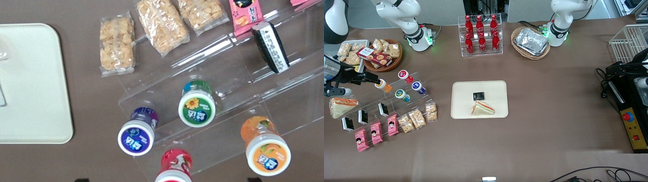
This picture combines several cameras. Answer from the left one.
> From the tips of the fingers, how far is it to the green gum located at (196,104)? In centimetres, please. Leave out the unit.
24.3
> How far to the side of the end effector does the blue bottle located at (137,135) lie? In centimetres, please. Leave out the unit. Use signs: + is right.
-6.9
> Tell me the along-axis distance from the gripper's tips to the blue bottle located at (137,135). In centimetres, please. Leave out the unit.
24.8
